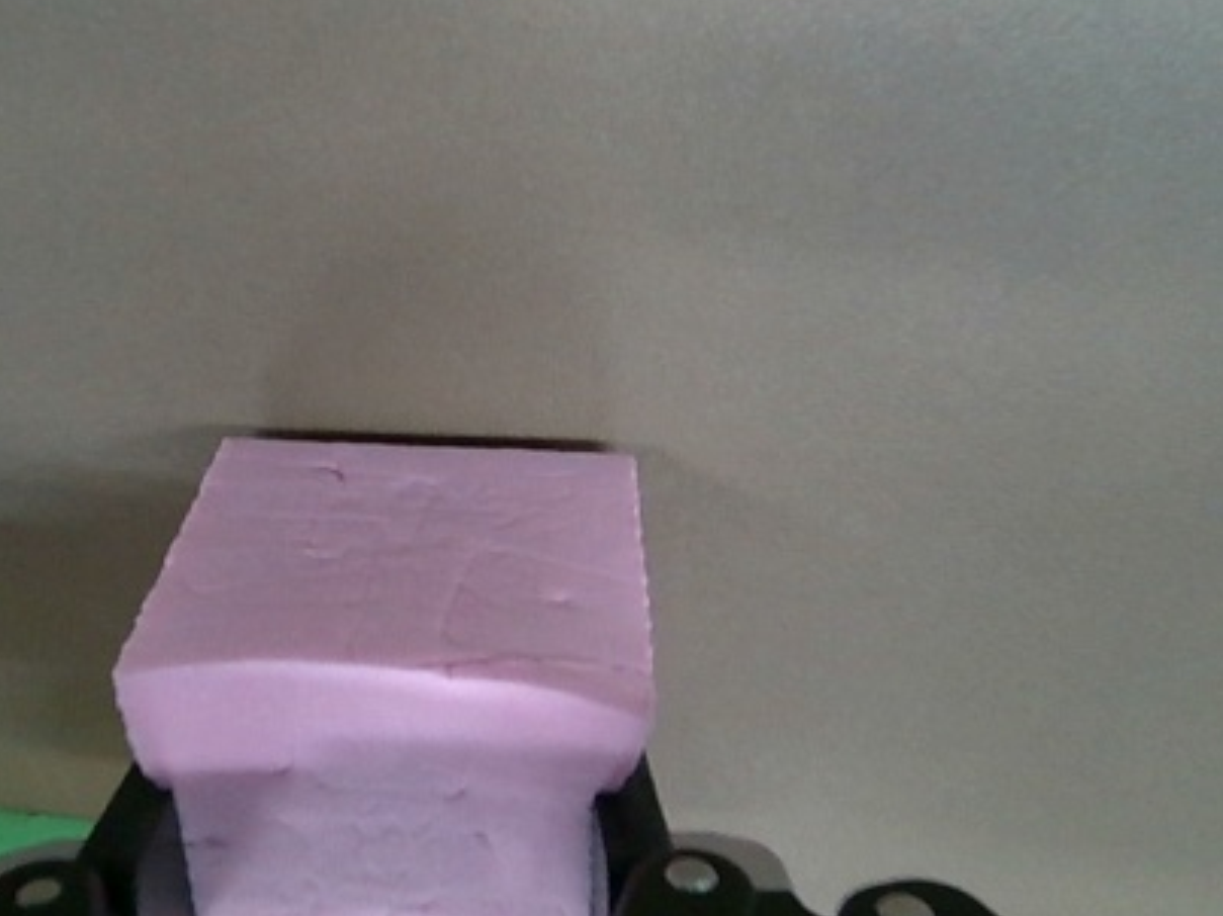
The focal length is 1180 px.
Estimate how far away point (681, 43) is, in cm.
16.5
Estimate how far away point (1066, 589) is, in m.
0.195
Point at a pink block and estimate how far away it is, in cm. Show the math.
Pixel: (386, 671)
Opposite edges: (135, 746), (629, 765)
Apparent size = √((629 − 135)² + (765 − 746)²) = 494 px
Actual size ≈ 5.5 cm
Depth = focal length × actual size / apparent size = 1180 × 5.5 / 494 = 13.1 cm
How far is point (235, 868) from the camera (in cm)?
13.7
